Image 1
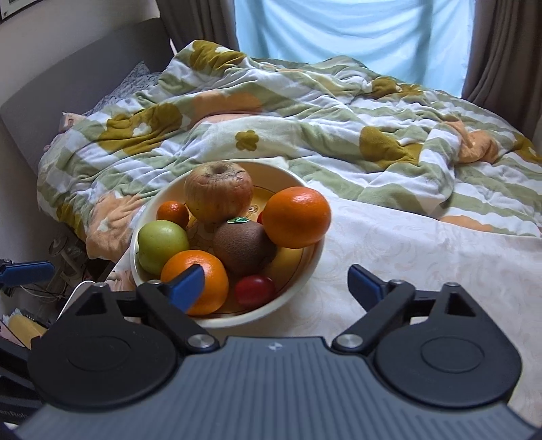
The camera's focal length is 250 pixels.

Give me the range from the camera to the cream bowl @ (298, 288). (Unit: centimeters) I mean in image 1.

18.7

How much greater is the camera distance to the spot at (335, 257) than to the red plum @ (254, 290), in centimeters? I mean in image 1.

4.7

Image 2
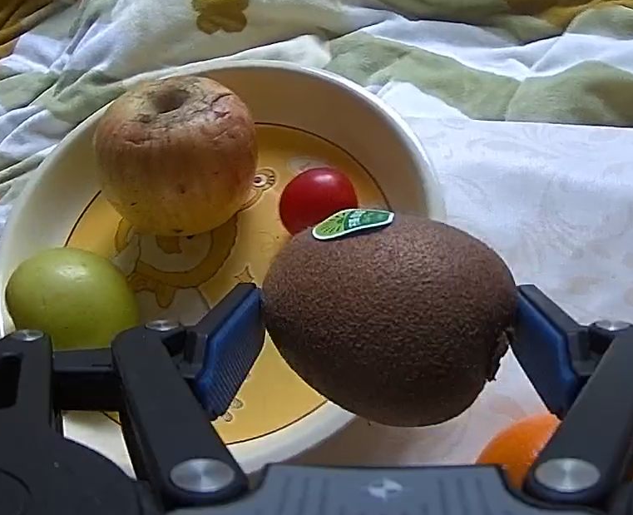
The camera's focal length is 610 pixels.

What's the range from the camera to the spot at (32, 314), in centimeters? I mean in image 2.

21.7

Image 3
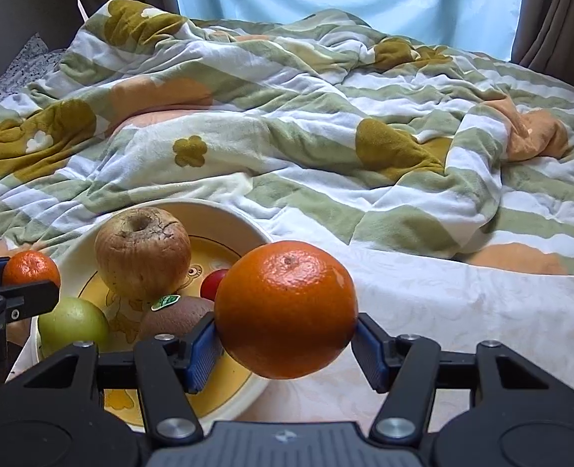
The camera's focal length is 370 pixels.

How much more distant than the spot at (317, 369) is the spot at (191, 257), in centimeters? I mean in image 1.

14.4

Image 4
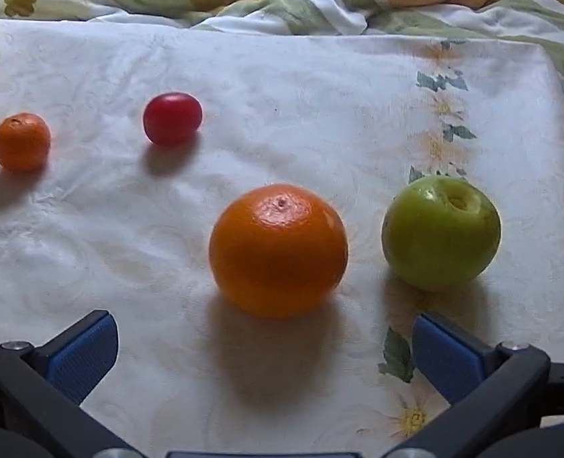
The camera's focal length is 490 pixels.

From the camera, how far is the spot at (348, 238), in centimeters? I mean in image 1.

25.1

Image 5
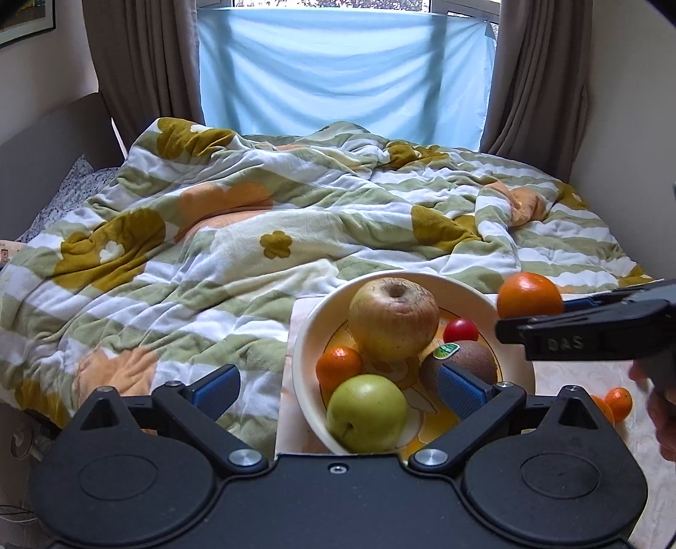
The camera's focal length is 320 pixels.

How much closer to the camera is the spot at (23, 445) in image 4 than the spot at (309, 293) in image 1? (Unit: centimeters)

16.1

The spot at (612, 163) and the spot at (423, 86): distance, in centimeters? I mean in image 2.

29.9

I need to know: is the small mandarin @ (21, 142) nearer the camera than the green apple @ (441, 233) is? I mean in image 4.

no

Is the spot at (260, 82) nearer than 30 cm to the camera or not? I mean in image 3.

no

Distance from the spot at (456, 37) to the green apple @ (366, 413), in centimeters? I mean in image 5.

147.2

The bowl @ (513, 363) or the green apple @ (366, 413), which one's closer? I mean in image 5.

green apple

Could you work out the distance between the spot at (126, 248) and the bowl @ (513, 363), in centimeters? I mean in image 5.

79.2

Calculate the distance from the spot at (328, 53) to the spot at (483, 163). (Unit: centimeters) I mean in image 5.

77.3

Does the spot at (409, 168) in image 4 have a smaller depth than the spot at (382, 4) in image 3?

yes

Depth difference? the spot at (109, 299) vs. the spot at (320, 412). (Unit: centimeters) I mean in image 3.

5.4

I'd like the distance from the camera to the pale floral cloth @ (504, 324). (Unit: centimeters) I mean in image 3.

24.1

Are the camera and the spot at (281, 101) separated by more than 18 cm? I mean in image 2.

yes

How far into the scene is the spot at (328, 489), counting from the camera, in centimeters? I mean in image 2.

6.1

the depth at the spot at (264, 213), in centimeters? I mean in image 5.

66.6

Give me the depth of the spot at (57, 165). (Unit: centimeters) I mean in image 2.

28.0

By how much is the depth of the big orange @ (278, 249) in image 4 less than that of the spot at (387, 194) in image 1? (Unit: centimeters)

25.0

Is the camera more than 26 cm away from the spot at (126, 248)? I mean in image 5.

yes

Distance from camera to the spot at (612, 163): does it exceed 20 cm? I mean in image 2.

yes

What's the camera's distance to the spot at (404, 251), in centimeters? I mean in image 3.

45.4

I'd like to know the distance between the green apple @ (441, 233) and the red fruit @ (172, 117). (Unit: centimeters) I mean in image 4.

15.3

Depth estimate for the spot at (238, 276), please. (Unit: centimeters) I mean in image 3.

13.0

